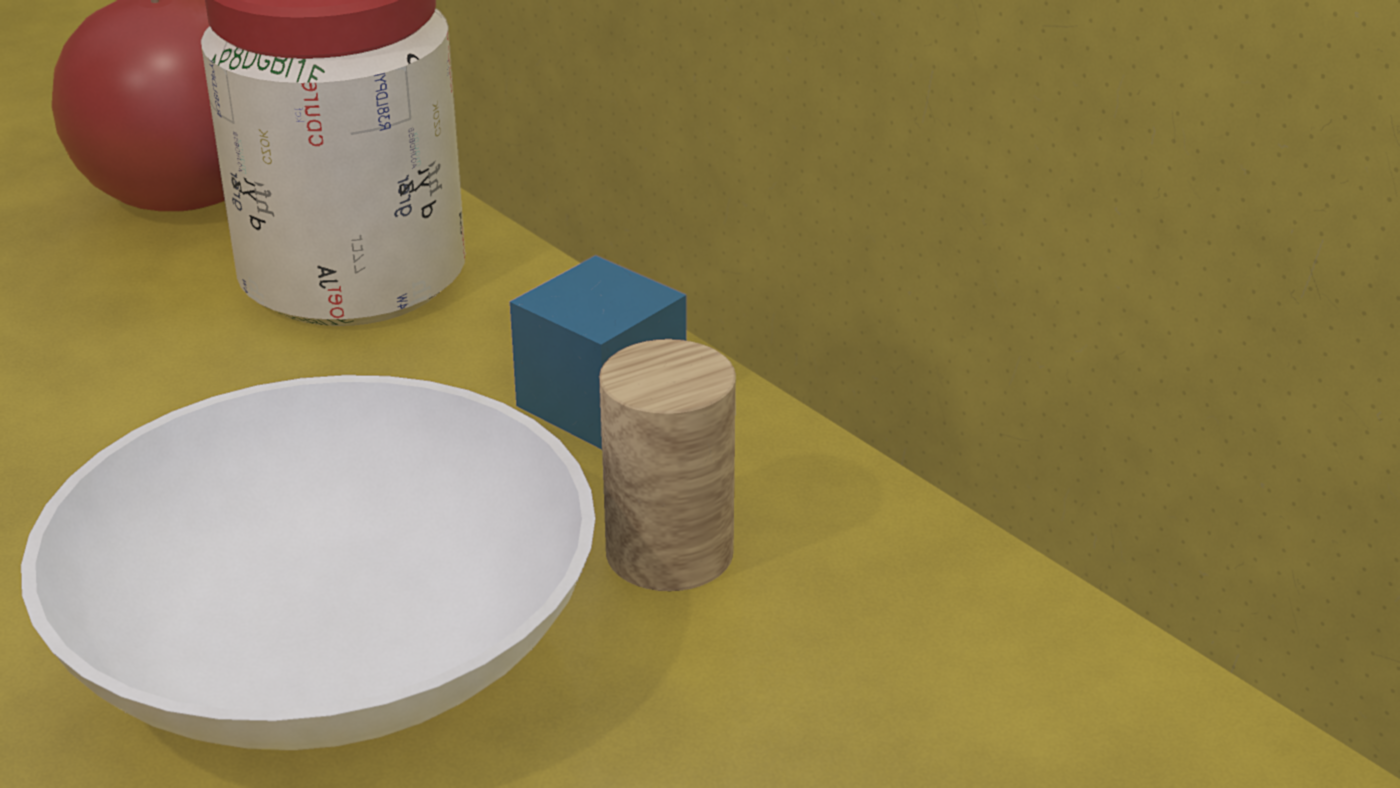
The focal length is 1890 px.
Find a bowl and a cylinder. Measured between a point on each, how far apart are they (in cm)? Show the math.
Bowl: pixel (309, 559), depth ≈ 47.2 cm
Cylinder: pixel (668, 463), depth ≈ 44.7 cm
Difference across the image ≈ 9.3 cm
Depth difference = 47.2 − 44.7 = 2.5 cm
Total distance = √(difference across the image² + depth difference²) = √(9.3² + 2.5²) = 9.6 cm
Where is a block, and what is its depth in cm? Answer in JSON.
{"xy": [584, 337], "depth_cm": 50.4}
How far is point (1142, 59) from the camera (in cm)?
75.9
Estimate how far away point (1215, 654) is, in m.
0.846
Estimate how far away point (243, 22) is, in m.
0.523
